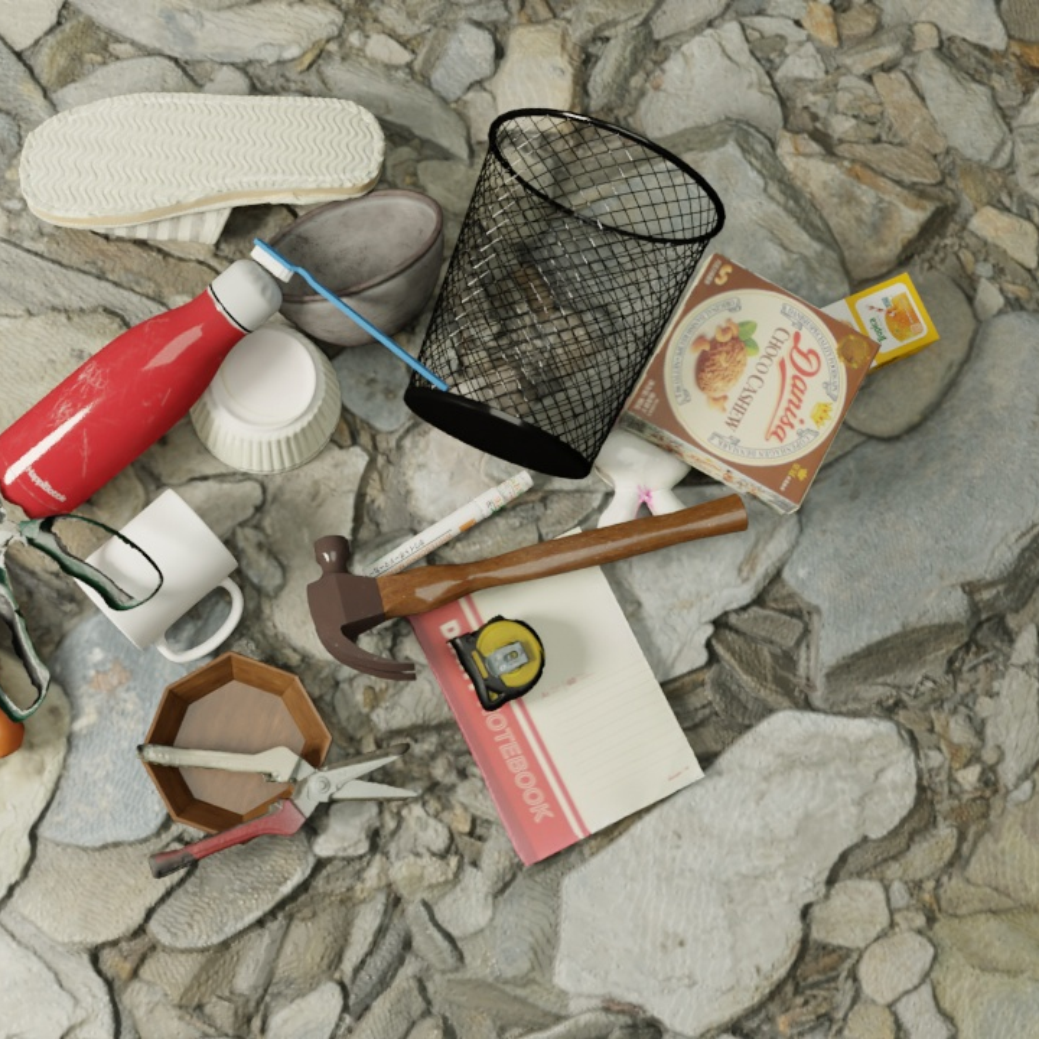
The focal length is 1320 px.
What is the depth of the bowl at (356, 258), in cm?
97.6
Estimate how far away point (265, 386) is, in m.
0.944
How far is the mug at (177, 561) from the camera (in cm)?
94.5
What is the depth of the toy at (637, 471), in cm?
100.9
